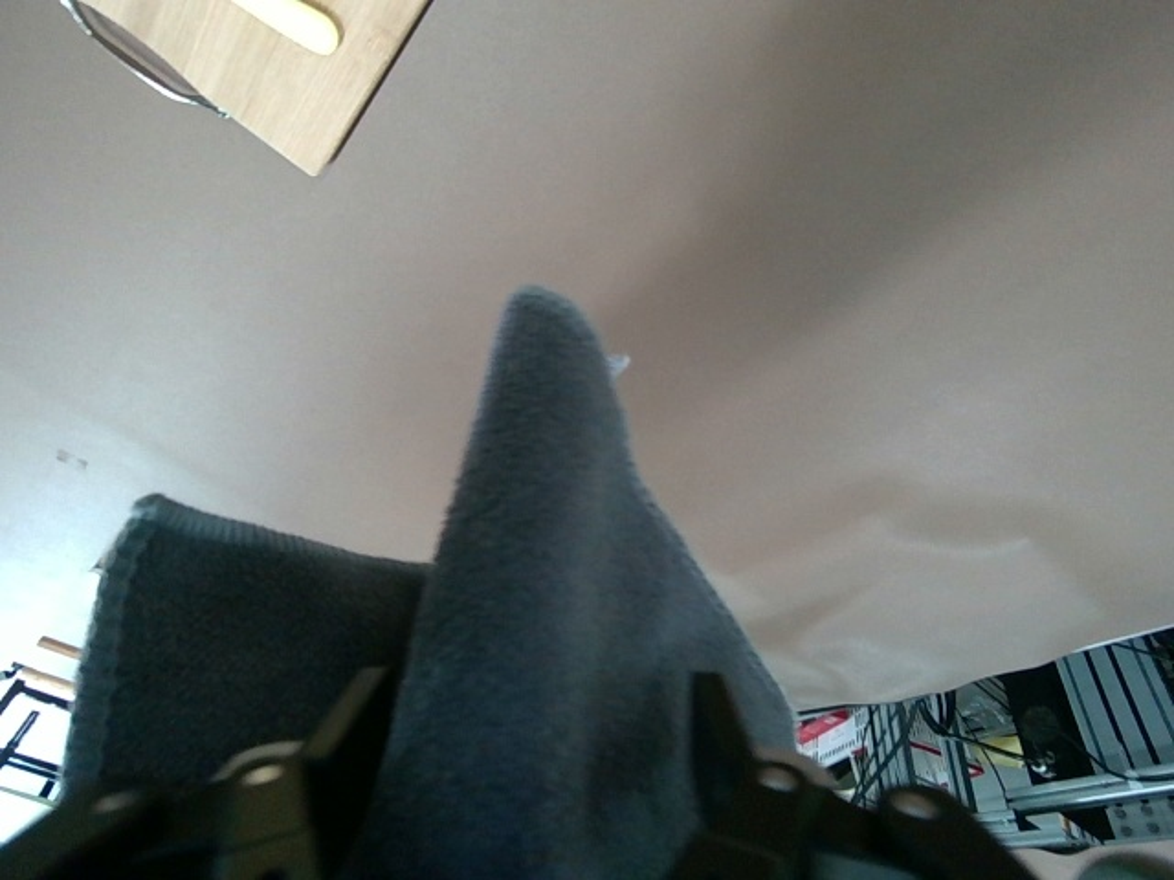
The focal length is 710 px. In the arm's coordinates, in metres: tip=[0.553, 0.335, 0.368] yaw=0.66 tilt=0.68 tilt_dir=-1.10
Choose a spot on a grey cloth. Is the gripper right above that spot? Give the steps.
Grey cloth: pixel (569, 615)
Going straight down, the gripper lands at: (656, 113)
Gap right in the image ≈ 0.005 m (measured in the arm's xy plane; from this camera angle, the point appears left of the landing spot)
Gap up in the image ≈ 0.030 m (measured in the arm's xy plane; from this camera angle, the point appears below the landing spot)
Image right, in the arm's axes = (cos(yaw), sin(yaw)) = (cos(0.66), sin(0.66)) = (0.790, 0.613)
Image up, in the arm's axes = (-sin(yaw), cos(yaw)) = (-0.613, 0.790)
Move = gap right × image right + gap up × image up = 0.005 × (0.790, 0.613) + 0.030 × (-0.613, 0.790) = (-0.014, 0.027) m
Target = tip + move = (0.553, 0.335) + (-0.014, 0.027) = (0.539, 0.362) m
Distance to move = √((-0.014)² + 0.027²) = 0.030 m
Lined up (within 0.02 m)? 0.030 ≥ 0.02, so no
